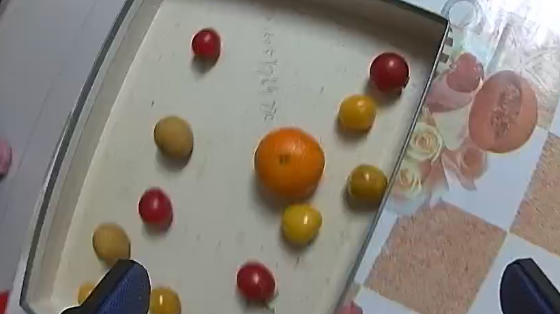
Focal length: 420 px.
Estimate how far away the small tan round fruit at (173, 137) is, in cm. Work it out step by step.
True size ≈ 2.6 cm
Opposite edges: (173, 116), (173, 158)
Apparent size = 158 − 116 = 42 px
Depth = focal length × true size / apparent size = 420 × 2.6 / 42 = 26.0 cm
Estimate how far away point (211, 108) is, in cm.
26.6
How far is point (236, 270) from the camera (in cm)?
24.7
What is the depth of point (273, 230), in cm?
24.7
